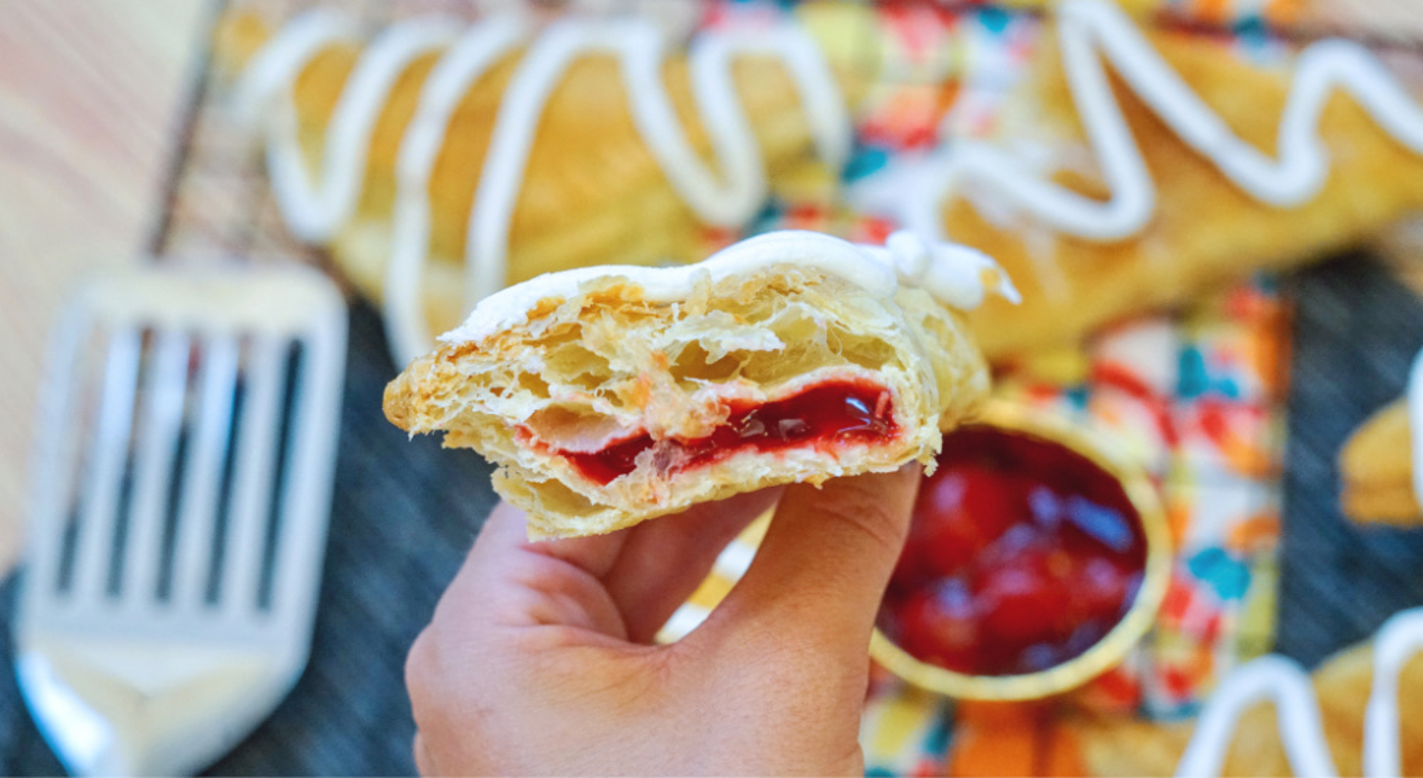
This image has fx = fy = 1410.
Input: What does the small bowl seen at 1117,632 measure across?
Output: 2.5 inches
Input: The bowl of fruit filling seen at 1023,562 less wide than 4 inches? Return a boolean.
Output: true
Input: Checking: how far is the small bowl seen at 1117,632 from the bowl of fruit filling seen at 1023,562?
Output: 1.0 inches
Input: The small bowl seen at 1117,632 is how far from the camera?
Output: 12.6 inches
